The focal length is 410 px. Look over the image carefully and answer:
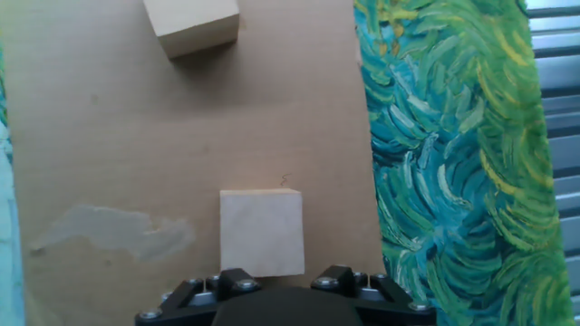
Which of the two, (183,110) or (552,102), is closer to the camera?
(183,110)

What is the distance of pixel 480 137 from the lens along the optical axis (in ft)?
1.289

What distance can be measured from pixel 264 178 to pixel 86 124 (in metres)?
0.149

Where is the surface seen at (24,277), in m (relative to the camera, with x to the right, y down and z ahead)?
(-0.208, 0.092, 0.318)

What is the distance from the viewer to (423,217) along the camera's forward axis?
1.246ft

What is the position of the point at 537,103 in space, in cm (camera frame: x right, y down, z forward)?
(24.0, -5.4, 40.4)

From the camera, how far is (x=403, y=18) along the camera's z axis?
384mm

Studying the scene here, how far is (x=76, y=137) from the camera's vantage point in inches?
12.87

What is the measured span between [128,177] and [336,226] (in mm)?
180

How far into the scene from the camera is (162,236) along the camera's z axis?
33.5 cm

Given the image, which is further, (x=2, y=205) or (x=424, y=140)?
(x=424, y=140)

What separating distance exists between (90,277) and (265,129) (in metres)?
0.184

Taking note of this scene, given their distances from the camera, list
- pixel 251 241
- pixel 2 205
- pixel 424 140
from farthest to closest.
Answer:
pixel 424 140, pixel 2 205, pixel 251 241

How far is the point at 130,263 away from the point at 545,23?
44.8cm

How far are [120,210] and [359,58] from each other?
9.52 inches

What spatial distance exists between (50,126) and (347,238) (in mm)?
261

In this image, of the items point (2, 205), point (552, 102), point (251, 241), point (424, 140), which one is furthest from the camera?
point (552, 102)

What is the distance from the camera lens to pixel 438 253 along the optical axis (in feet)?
1.249

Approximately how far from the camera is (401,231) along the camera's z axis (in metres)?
0.376

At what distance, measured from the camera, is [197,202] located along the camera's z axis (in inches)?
13.41

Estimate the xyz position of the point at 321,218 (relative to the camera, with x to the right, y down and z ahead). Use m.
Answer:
(0.025, 0.052, 0.358)

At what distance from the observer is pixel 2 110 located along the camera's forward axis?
1.051 feet
